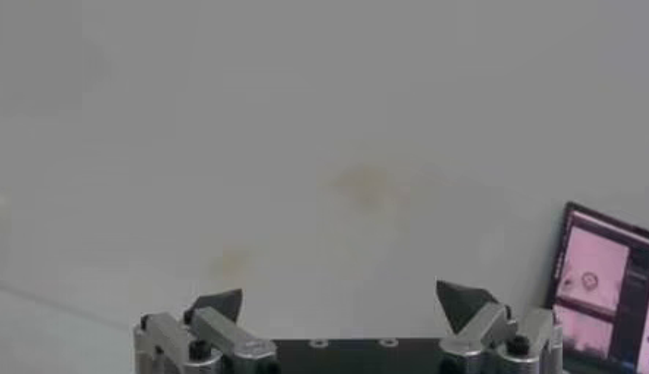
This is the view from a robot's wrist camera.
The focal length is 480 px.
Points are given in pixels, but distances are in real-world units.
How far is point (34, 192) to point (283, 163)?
35.4 cm

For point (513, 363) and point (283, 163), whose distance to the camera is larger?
Point (283, 163)

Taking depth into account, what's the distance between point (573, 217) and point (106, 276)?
71.5 cm

